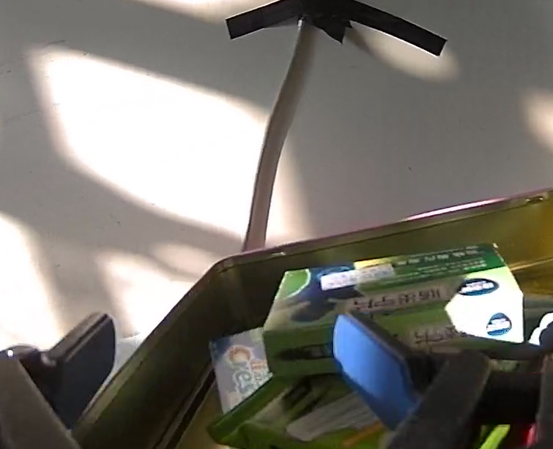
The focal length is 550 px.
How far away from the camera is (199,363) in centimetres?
37.1

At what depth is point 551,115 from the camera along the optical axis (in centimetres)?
49.3

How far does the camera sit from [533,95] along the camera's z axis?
0.486 meters

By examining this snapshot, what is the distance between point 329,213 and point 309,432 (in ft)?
0.987

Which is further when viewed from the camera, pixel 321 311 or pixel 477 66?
pixel 477 66

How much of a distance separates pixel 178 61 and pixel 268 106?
0.289 ft

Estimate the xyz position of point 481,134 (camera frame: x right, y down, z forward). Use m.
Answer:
(0.197, -0.084, 0.492)

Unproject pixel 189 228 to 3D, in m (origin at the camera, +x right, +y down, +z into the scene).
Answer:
(-0.079, 0.004, 0.492)

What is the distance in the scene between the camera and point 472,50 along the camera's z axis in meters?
0.470

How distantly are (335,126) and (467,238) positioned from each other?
15.8 cm

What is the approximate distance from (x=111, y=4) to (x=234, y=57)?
11.9 cm

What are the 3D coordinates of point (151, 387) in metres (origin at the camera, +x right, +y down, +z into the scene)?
(-0.072, 0.096, 0.304)

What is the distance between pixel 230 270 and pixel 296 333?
0.187m

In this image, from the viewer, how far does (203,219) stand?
19.31 inches

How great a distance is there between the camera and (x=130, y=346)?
482 millimetres

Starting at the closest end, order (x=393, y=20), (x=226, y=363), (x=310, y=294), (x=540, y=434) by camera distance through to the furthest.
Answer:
(x=540, y=434), (x=310, y=294), (x=226, y=363), (x=393, y=20)

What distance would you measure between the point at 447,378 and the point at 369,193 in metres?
0.413

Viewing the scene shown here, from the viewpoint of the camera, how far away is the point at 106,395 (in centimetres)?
26.5

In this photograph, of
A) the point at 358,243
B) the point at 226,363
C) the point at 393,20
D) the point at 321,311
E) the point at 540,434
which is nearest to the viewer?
the point at 540,434

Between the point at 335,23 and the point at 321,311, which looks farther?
the point at 335,23

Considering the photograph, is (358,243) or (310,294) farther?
(358,243)

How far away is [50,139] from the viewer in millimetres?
458

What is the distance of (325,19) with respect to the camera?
44.5cm
